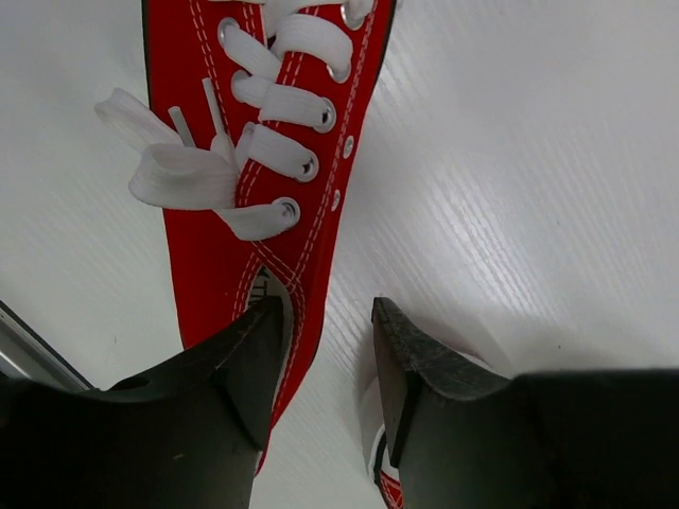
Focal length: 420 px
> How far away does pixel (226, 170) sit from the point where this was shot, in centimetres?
11.2 cm
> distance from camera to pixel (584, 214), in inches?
7.8 in
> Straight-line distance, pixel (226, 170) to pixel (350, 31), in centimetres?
5.3 cm
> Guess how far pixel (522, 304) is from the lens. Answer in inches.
8.4 in
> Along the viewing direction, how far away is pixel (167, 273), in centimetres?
20.0 cm
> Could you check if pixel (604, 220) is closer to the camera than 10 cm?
no
